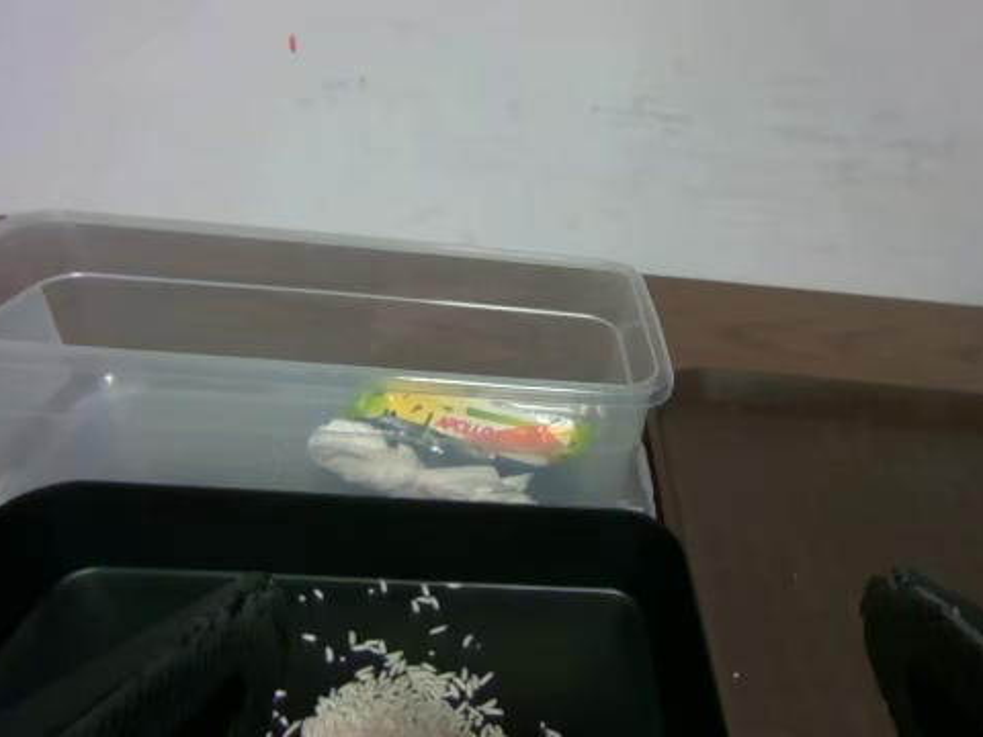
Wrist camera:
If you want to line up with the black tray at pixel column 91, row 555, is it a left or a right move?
Going by the photo, left.
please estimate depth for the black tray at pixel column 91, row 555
Roughly 27.9cm.
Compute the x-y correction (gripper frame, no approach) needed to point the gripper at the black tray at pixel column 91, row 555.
Move the gripper 20.4cm to the left and 12.1cm down.
